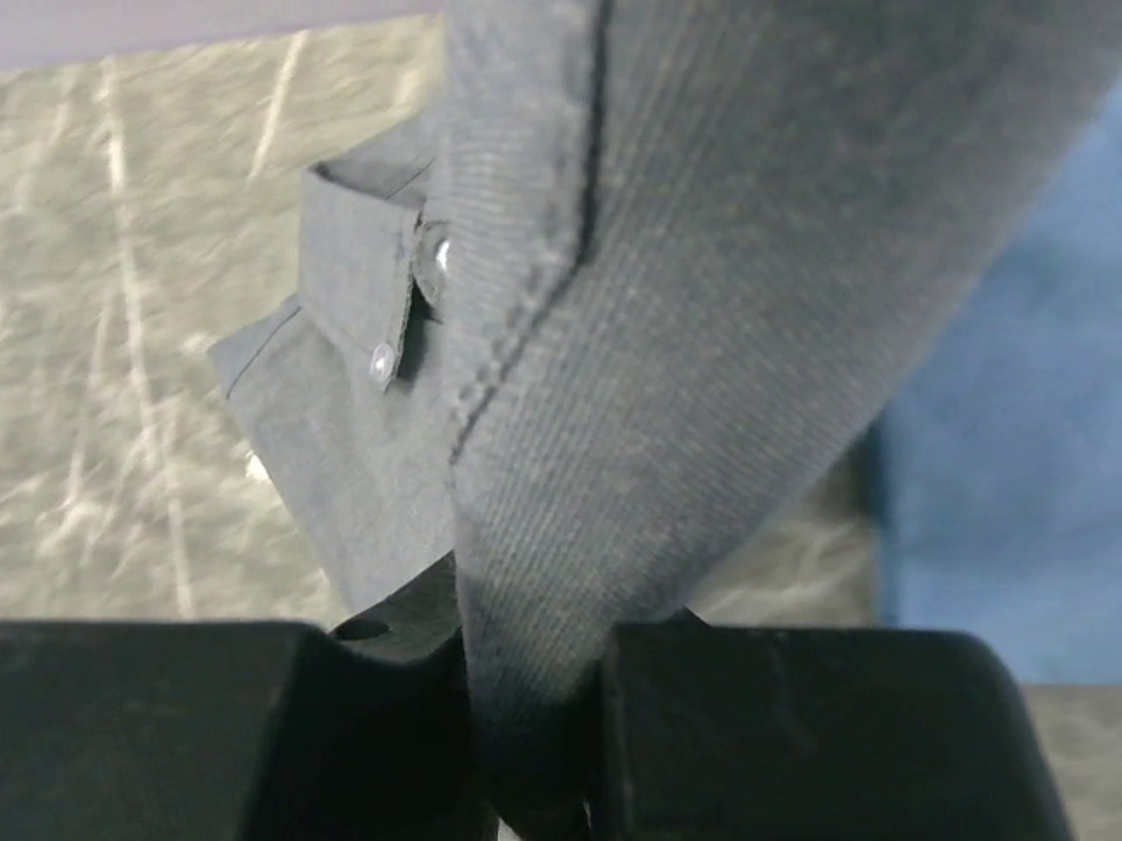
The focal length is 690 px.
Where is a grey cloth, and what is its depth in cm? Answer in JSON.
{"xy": [328, 381], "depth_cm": 25.7}
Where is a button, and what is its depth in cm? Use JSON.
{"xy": [383, 354], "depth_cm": 23.3}
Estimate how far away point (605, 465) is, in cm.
6.2
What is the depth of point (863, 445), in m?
0.23
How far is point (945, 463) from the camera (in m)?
0.20
